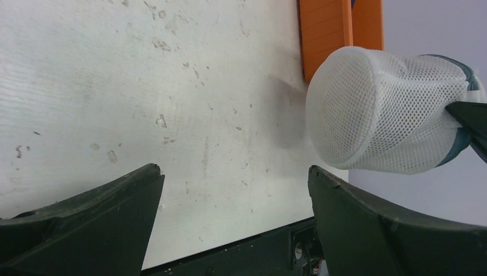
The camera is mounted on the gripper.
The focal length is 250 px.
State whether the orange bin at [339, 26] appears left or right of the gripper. right
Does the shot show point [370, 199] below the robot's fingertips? yes
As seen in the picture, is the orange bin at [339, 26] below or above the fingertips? above
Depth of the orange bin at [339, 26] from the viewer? approximately 42.6 cm
